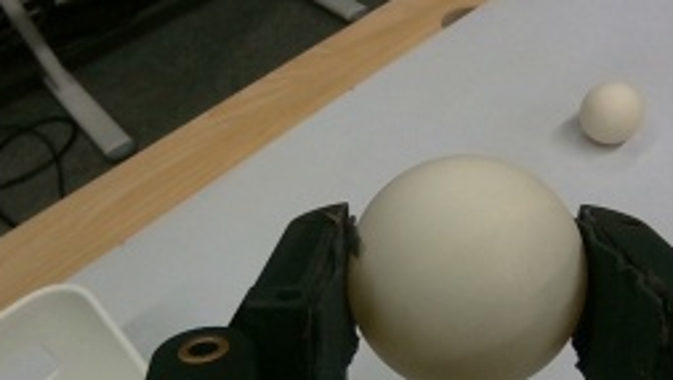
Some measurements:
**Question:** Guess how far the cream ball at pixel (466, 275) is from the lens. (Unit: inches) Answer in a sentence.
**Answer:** The cream ball at pixel (466, 275) lies at roughly 2.9 inches from the camera.

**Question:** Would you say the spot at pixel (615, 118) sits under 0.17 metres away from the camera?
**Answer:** nope

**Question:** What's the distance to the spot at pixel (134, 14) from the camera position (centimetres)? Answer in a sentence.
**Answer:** The spot at pixel (134, 14) appears at a camera distance of 195.5 centimetres.

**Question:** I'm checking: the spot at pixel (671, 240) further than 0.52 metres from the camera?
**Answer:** nope

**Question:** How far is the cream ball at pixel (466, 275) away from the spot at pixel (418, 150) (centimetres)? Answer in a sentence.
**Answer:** The actual distance between the cream ball at pixel (466, 275) and the spot at pixel (418, 150) is close to 33.0 centimetres.

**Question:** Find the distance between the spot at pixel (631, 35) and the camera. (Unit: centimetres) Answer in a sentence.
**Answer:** From the viewpoint of this photo, the spot at pixel (631, 35) is 44.4 centimetres away.

